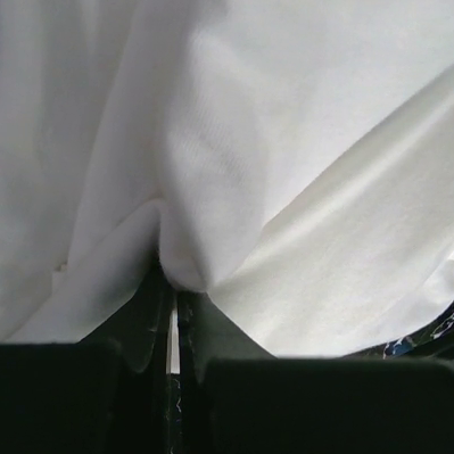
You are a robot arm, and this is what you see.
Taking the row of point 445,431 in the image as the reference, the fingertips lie above it.
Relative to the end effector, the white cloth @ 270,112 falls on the right.
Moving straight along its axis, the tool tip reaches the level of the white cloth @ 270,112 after 0.01 m.
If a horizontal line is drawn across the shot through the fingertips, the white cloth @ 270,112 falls above it.
